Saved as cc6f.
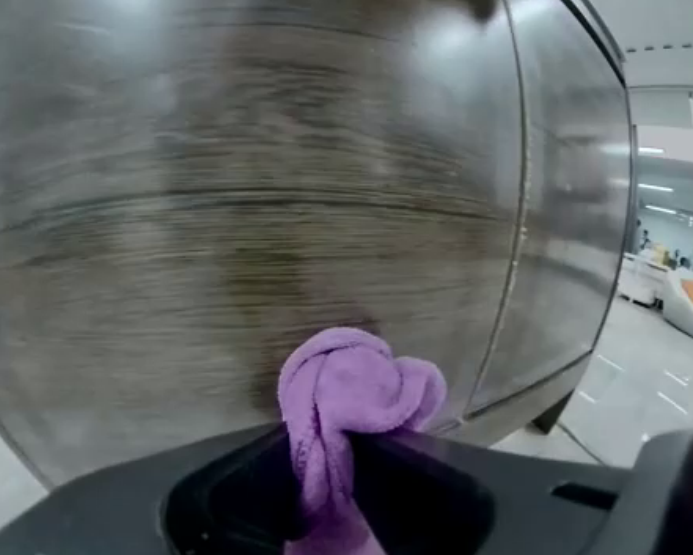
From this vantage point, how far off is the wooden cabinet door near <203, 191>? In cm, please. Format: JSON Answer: {"answer_cm": 8.3}
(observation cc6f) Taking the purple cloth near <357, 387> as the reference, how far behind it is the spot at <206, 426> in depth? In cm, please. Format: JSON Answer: {"answer_cm": 2.0}
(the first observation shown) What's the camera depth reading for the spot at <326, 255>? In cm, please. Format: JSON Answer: {"answer_cm": 10.8}
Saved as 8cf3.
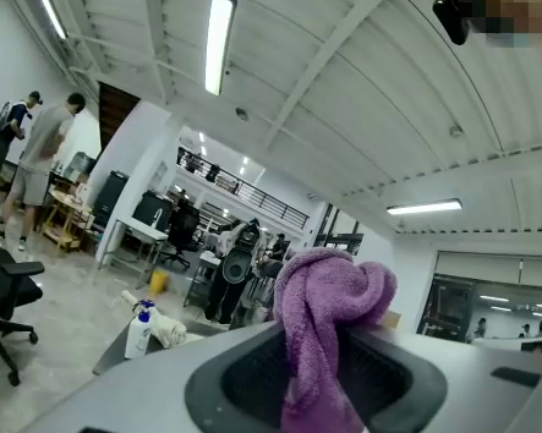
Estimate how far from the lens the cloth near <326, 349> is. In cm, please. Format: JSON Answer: {"answer_cm": 7.8}
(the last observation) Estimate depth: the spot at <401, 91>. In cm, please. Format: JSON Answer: {"answer_cm": 122.3}
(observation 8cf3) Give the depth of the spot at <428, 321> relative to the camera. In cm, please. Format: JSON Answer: {"answer_cm": 250.8}
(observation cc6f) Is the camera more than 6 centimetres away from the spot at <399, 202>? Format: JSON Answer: {"answer": true}
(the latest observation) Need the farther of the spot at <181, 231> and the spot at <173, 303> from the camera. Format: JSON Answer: {"answer": "spot at <181, 231>"}
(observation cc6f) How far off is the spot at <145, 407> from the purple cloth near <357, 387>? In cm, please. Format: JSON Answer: {"answer_cm": 11.5}
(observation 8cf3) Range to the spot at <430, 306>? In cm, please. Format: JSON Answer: {"answer_cm": 262.9}
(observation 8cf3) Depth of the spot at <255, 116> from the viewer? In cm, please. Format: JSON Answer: {"answer_cm": 260.8}
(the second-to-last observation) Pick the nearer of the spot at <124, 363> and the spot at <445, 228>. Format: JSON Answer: {"answer": "spot at <124, 363>"}
